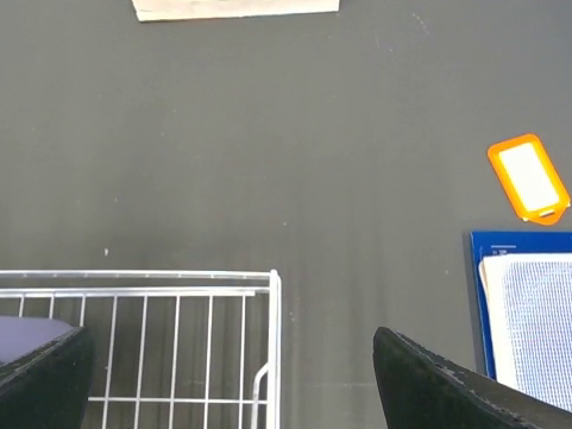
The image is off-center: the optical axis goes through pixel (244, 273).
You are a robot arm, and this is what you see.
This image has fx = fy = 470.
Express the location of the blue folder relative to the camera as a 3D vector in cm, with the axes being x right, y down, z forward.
25.9, -2.7, 40.1
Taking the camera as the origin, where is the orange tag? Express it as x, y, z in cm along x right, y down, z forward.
25.9, -8.8, 42.1
